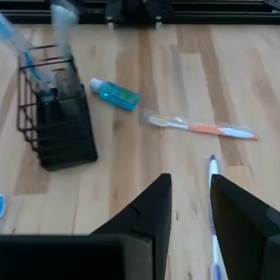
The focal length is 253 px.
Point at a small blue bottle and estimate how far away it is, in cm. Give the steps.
Pixel: (114, 93)
Edges: (90, 85), (138, 104)
Span in the image = sqrt((138 - 90)^2 + (104 - 85)^2) = 52 px
Actual span ≈ 9.4 cm
Depth = focal length * actual span / span in the image = 253 * 9.4 / 52 = 45.7 cm
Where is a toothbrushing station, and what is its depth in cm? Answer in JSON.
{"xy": [57, 116], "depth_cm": 40.8}
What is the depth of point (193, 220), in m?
0.346
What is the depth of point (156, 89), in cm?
47.4
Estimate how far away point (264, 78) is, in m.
0.505
